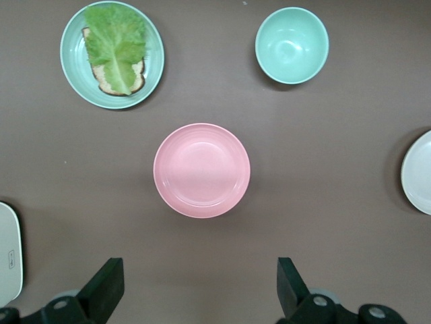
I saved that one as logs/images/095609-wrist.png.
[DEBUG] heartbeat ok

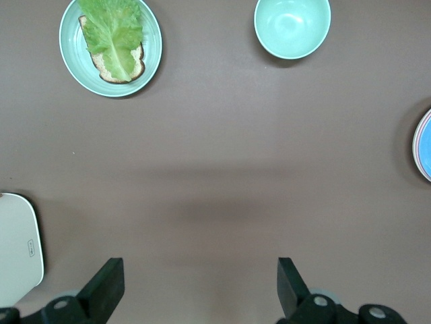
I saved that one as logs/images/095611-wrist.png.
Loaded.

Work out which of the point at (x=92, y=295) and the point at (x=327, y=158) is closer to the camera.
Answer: point at (x=92, y=295)
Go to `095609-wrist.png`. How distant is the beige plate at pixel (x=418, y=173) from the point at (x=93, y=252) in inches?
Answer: 28.9
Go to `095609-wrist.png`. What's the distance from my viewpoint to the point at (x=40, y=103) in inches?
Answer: 21.3
